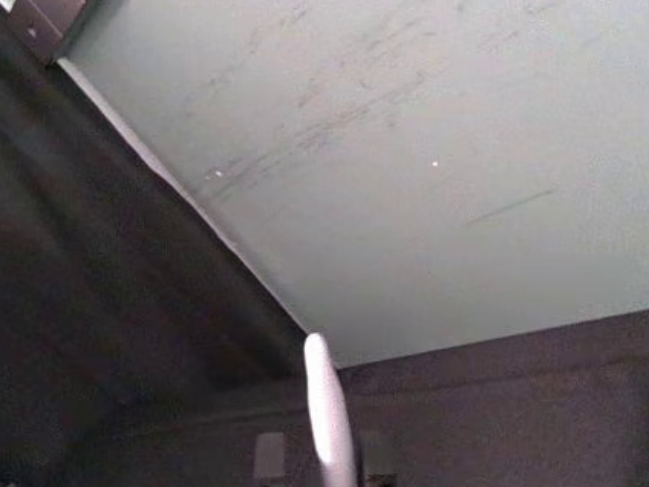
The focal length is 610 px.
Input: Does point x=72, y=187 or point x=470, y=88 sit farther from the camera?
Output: point x=72, y=187
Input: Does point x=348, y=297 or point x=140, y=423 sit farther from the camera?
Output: point x=348, y=297
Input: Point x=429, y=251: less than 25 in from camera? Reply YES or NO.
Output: NO
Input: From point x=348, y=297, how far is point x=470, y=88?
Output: 16.4 in
